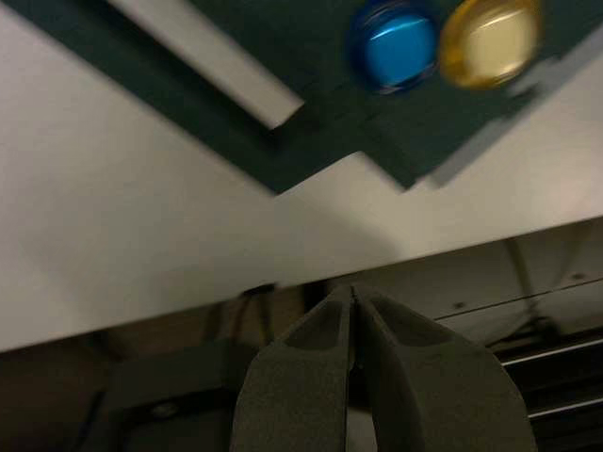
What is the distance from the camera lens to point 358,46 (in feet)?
0.448

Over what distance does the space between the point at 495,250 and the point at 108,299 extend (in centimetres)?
42.8

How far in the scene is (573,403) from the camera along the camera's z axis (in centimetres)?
35.8

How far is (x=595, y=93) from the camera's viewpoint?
0.243m

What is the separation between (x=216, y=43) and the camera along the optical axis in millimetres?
221

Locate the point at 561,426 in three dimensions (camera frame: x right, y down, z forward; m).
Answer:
(0.236, 0.182, 0.352)

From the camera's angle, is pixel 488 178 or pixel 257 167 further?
pixel 488 178

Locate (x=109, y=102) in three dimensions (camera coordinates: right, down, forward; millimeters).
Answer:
(-108, -70, 237)

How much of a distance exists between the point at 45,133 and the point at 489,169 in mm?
280

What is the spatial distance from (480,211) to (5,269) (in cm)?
34.9

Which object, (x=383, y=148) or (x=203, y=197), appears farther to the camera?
(x=203, y=197)

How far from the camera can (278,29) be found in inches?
5.37

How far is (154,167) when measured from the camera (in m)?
0.262

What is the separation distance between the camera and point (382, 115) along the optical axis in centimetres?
15.5

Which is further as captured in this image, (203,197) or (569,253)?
(569,253)

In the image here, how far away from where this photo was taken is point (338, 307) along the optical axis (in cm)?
11.2

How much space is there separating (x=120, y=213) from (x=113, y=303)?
0.300 ft

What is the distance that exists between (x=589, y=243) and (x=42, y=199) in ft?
1.857

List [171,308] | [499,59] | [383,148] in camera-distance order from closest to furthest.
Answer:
1. [499,59]
2. [383,148]
3. [171,308]

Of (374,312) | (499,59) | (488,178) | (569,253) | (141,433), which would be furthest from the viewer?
(569,253)

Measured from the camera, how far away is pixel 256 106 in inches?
9.58

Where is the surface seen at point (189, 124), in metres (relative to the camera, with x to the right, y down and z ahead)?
(-0.041, -0.038, 0.154)
